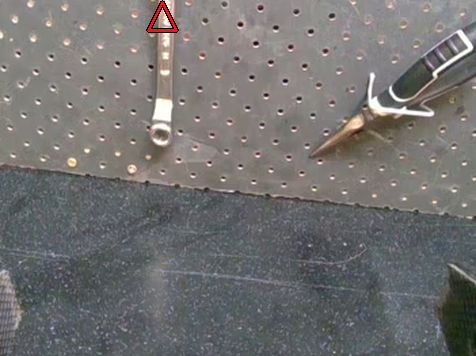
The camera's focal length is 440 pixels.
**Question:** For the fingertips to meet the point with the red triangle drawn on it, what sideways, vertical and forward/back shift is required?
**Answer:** left: 56mm, up: 8mm, forward: 245mm

